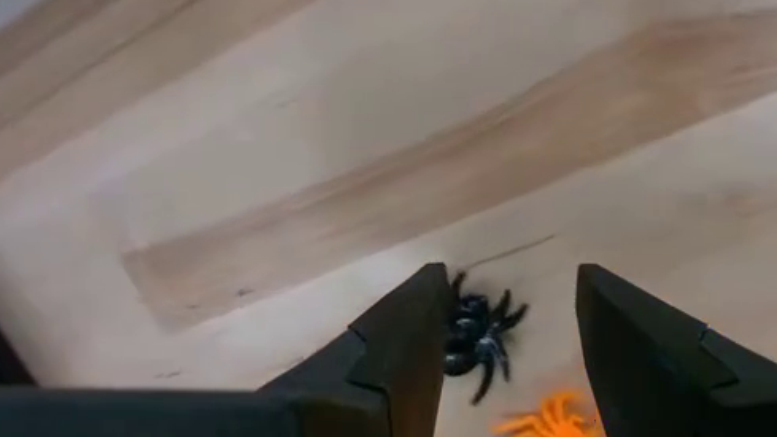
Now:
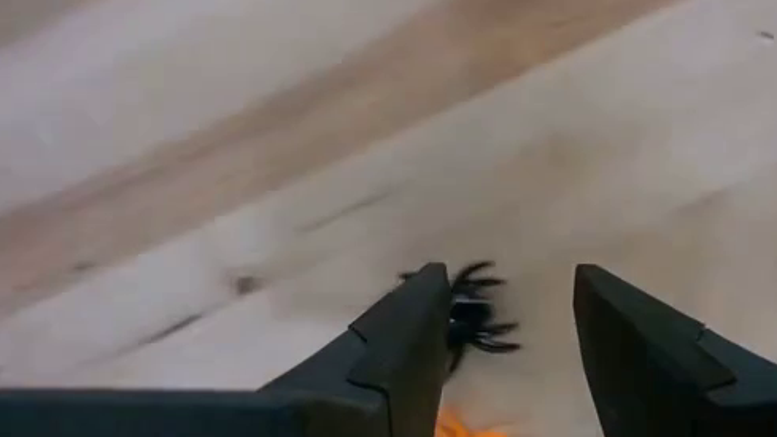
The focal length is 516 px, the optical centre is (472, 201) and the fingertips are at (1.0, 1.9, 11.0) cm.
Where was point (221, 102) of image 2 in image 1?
[378, 142]
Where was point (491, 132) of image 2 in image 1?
[655, 184]
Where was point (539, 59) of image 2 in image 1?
[713, 108]
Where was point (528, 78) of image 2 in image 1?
[698, 128]
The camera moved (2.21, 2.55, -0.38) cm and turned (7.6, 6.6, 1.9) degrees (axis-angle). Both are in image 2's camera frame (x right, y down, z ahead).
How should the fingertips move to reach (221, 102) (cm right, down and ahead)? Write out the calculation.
Match in image 1: (378, 142)
Lens distortion: small
Corrected for the turn = (378, 142) rotated by (-7.6, -6.6, -1.9) degrees = (315, 214)
Disparity in y = 214 − 102 = 112 px
Pixels from centre = 214 − 201 = 13 px
Depth = (focal length × move down − pixels from centre × move ahead) / disparity = (516 × 2.55 − 13 × (-0.38)) / 112 = (1315.8 − (-4.94)) / 112 = 1320.74 / 112 = 11.8 cm
Right of the camera = (x − centre x) × depth / focal length = (221 − 472) × 11.8 / 516 = -5.7 cm
Down from the camera = (y − centre y) × depth / focal length = (102 − 201) × 11.8 / 516 = -2.3 cm
Offset = (right, down, depth) − fingertips = (-5.7, -2.3, 11.8) − (1.0, 1.9, 11.0) = (-6.7, -4.2, 0.8) cm
Is that point where the fingertips would close? no
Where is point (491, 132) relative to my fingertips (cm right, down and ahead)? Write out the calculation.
Match in image 1: (655, 184)
Lens distortion: small
Corrected for the turn = (655, 184) rotated by (-7.6, -6.6, -1.9) degrees = (591, 247)
Disparity in y = 247 − 132 = 115 px
Pixels from centre = 247 − 201 = 46 px
Depth = (focal length × move down − pixels from centre × move ahead) / disparity = (516 × 2.55 − 46 × (-0.38)) / 115 = (1315.8 − (-17.48)) / 115 = 1333.28 / 115 = 11.6 cm
Right of the camera = (x − centre x) × depth / focal length = (491 − 472) × 11.6 / 516 = 0.4 cm
Down from the camera = (y − centre y) × depth / focal length = (132 − 201) × 11.6 / 516 = -1.6 cm
Offset = (right, down, depth) − fingertips = (0.4, -1.6, 11.6) − (1.0, 1.9, 11.0) = (-0.6, -3.5, 0.6) cm
Is that point where the fingertips would close? no
